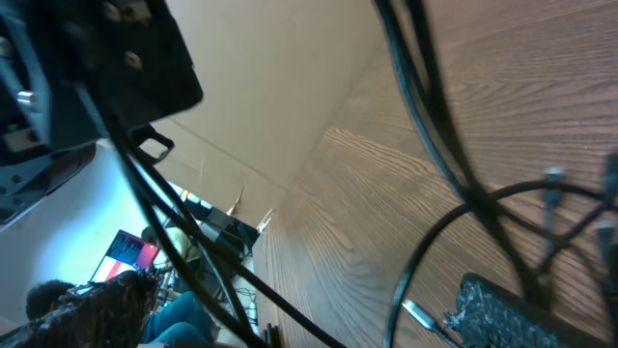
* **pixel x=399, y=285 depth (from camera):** 13.7 in.
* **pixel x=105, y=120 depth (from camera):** 5.0 in.
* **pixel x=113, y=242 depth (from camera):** 116.9 in.
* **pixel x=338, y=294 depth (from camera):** 17.5 in.
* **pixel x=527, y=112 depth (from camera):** 12.7 in.
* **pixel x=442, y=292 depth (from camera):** 11.8 in.
